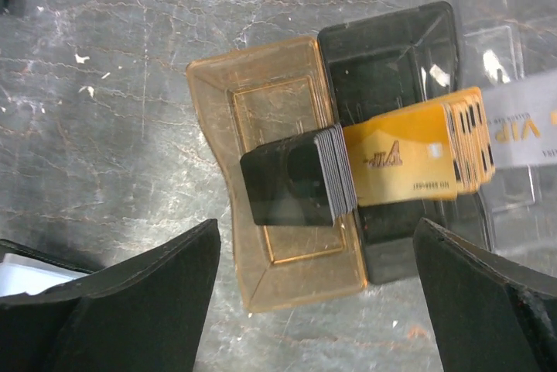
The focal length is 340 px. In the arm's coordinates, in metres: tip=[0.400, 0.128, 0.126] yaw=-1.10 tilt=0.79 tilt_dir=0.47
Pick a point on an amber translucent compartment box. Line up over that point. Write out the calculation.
Amber translucent compartment box: pixel (259, 91)
Going straight down, the gripper lands at: (317, 203)
Offset right in the image ≈ -0.045 m
Offset up in the image ≈ 0.080 m
Image right, in the arm's axes = (cos(yaw), sin(yaw)) = (cos(-1.10), sin(-1.10)) = (0.454, -0.891)
Image up, in the arm's axes = (-sin(yaw), cos(yaw)) = (0.891, 0.454)
Move = offset right × image right + offset up × image up = -0.045 × (0.454, -0.891) + 0.080 × (0.891, 0.454) = (0.051, 0.076) m
Target = tip + move = (0.400, 0.128) + (0.051, 0.076) = (0.451, 0.204) m
Distance to move = √(0.051² + 0.076²) = 0.092 m
Lined up already (within 0.02 m)? 0.092 ≥ 0.02, so no
